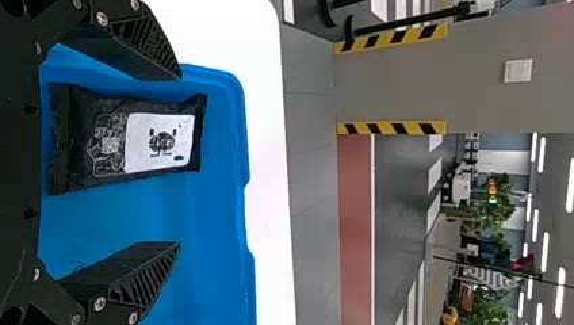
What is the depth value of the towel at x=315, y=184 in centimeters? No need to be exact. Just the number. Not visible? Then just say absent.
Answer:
absent
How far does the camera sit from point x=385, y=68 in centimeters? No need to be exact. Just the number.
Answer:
211
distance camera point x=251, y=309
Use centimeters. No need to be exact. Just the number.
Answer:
34
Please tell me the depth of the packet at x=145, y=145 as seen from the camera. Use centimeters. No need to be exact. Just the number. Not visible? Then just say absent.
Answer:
27
